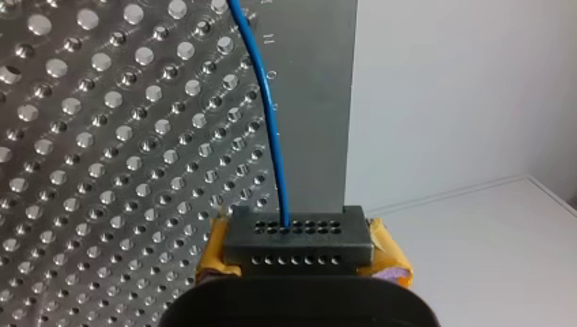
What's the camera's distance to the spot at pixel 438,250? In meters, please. roughly 1.197 meters
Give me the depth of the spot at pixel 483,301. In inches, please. roughly 41.4 inches
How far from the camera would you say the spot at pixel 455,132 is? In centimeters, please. roughly 124.4 centimeters
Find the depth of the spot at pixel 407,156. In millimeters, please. roughly 1247 millimeters
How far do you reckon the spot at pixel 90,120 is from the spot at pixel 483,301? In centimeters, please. roughly 108.7 centimeters
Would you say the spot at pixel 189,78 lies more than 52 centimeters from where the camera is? no
